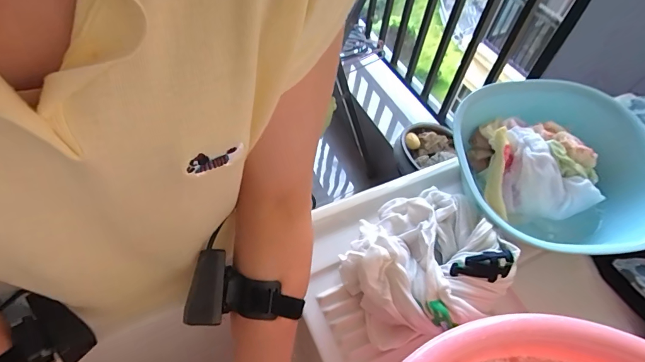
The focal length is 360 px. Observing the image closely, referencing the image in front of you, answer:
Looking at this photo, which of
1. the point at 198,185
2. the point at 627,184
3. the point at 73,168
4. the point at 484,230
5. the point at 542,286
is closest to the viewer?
the point at 73,168

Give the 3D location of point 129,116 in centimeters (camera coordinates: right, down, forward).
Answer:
(-10.6, -3.5, 19.5)

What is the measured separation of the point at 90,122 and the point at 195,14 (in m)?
0.079

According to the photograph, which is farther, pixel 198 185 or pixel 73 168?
pixel 198 185

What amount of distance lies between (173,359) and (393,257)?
36.5 cm

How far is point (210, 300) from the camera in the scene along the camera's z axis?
342 mm

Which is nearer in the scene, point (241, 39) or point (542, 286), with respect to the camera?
point (241, 39)

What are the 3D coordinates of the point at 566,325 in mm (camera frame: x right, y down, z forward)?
(205, 122, 317)

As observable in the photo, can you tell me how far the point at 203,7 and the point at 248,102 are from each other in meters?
0.057

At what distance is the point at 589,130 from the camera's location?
51.1 cm

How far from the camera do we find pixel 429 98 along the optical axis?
1.549 meters

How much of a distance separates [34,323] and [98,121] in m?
0.237

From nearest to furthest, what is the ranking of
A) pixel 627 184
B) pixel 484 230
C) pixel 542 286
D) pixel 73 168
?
pixel 73 168 < pixel 484 230 < pixel 627 184 < pixel 542 286

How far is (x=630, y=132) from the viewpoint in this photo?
0.476 m

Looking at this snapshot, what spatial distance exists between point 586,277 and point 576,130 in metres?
0.201

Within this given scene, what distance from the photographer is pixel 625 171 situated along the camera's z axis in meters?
0.466

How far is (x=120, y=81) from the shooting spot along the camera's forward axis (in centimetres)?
18.6

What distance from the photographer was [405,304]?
383 mm

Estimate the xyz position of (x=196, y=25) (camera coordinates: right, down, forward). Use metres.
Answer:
(-0.066, -0.081, 0.186)

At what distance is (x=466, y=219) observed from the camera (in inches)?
17.12

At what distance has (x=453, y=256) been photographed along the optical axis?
16.46 inches

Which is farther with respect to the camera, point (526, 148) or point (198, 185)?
point (526, 148)

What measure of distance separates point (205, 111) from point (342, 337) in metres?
0.310
